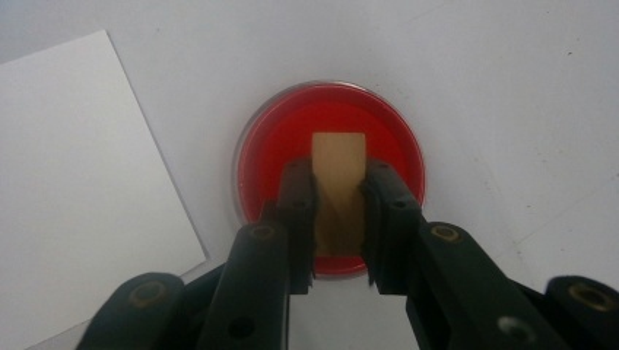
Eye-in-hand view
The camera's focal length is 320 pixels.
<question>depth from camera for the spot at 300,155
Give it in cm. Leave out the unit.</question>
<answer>12.6</answer>
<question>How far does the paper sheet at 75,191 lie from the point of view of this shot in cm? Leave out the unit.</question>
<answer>12.3</answer>
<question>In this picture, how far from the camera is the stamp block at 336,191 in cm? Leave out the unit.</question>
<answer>9.6</answer>
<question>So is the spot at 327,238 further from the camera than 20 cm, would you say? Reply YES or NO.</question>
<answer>NO.</answer>
